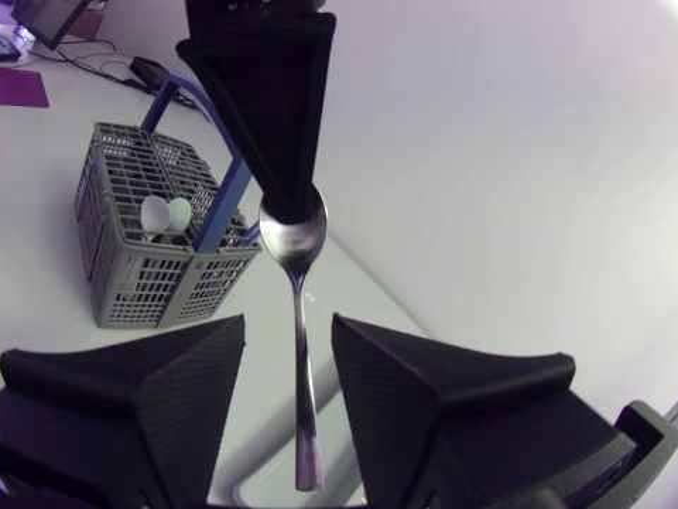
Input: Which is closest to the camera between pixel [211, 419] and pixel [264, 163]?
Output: pixel [211, 419]
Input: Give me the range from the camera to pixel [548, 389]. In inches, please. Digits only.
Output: 1.6
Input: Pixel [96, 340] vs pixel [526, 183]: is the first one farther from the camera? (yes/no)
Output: No.
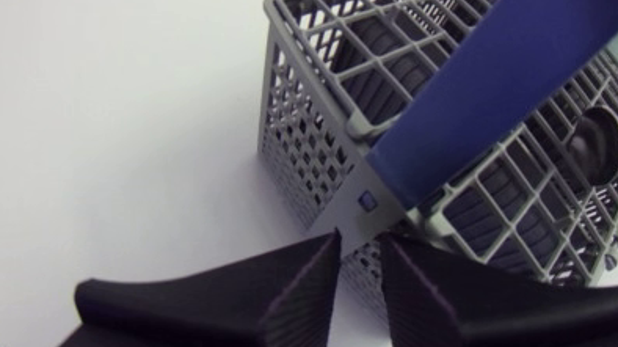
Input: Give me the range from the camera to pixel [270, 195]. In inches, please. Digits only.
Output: 8.2
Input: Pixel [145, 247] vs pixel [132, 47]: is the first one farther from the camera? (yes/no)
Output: No.
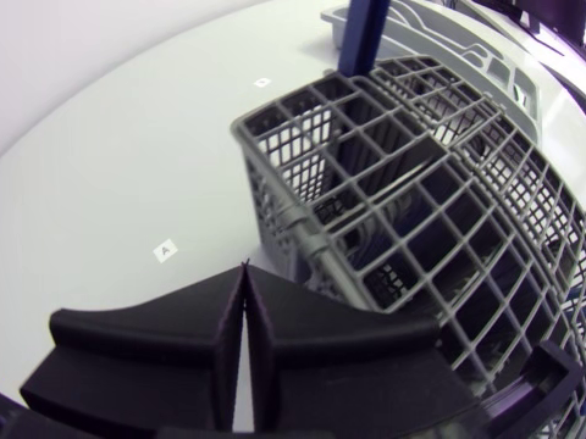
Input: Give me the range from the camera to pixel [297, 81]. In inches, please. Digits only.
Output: 12.4
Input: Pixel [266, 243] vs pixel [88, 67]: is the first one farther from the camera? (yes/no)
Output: No.
